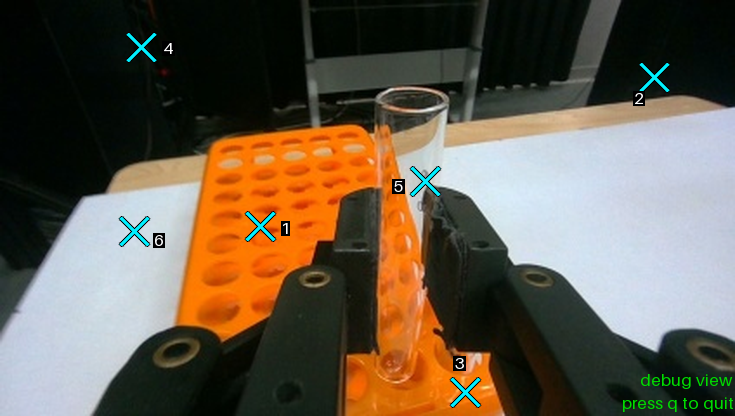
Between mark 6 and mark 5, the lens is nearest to mark 5.
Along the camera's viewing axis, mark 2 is 117.3 cm out.
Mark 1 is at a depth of 20.9 cm.
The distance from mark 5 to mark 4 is 129.7 cm.
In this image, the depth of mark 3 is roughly 13.3 cm.
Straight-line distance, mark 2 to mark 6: 146.4 cm.
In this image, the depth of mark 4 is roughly 108.4 cm.
